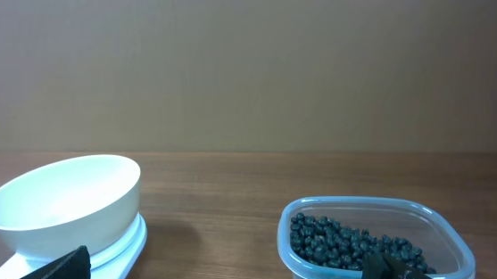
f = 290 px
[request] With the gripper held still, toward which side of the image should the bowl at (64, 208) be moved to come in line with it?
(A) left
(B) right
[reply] (B)
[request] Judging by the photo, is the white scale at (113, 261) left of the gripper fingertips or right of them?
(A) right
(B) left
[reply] (B)
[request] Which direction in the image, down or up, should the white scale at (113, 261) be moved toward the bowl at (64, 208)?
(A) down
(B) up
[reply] (B)
